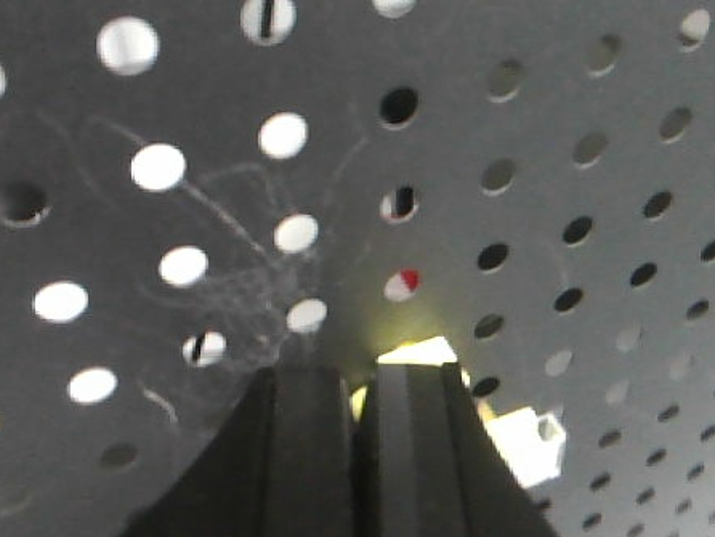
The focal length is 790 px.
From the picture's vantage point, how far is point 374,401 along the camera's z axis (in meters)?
0.105

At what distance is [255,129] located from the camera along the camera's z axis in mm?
100

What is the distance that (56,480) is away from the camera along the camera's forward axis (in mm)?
122

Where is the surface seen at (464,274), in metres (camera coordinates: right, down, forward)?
(0.018, 0.001, 0.131)

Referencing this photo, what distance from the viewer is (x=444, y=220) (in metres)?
0.122

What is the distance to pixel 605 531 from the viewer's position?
0.683ft

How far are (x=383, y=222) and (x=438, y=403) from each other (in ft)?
0.094

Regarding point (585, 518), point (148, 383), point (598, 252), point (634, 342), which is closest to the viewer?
point (148, 383)

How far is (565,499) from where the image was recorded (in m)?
0.189

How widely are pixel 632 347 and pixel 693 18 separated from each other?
0.229 feet

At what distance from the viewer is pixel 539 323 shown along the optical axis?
14.6 cm

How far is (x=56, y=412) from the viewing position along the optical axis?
0.377 ft

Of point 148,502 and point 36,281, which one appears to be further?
point 148,502

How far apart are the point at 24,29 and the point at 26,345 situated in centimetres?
4.3

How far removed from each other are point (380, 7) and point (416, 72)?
0.42 inches

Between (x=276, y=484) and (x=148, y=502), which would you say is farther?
(x=148, y=502)

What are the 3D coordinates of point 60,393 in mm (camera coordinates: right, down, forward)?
(-42, 17, 113)

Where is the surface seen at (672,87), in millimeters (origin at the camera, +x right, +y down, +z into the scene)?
(49, -28, 124)

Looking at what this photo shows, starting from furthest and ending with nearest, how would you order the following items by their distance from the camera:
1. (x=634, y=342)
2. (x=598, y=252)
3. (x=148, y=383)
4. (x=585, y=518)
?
(x=585, y=518)
(x=634, y=342)
(x=598, y=252)
(x=148, y=383)

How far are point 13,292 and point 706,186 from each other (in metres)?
0.114

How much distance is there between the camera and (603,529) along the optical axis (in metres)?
0.208

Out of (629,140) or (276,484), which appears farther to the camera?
(629,140)
